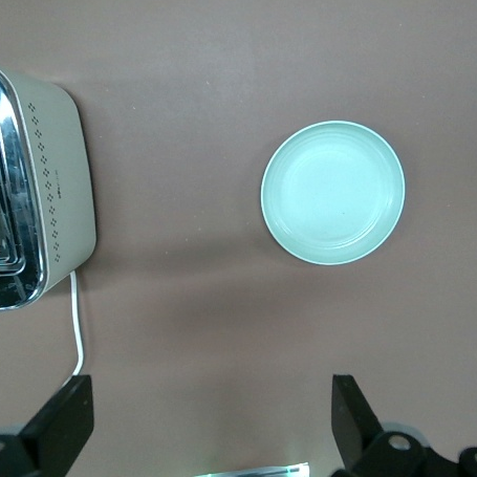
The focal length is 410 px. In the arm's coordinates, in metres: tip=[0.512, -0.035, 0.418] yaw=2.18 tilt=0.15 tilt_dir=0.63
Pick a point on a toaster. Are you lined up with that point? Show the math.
Toaster: at (59, 183)
Going straight down, the gripper lands at: (230, 203)
Offset right in the picture ≈ -0.188 m
Offset up in the picture ≈ 0.047 m
Picture right, in the arm's axes = (cos(yaw), sin(yaw)) = (cos(2.18), sin(2.18)) = (-0.572, 0.820)
Picture up, in the arm's axes = (-sin(yaw), cos(yaw)) = (-0.820, -0.572)
Move = offset right · picture right + offset up · picture up = -0.188 · (-0.572, 0.820) + 0.047 · (-0.820, -0.572) = (0.069, -0.181) m
Goal = tip + move = (0.512, -0.035) + (0.069, -0.181) = (0.581, -0.216) m
Distance to move = √(0.069² + (-0.181)²) = 0.194 m
Lined up (within 0.02 m)? 0.194 ≥ 0.02, so no
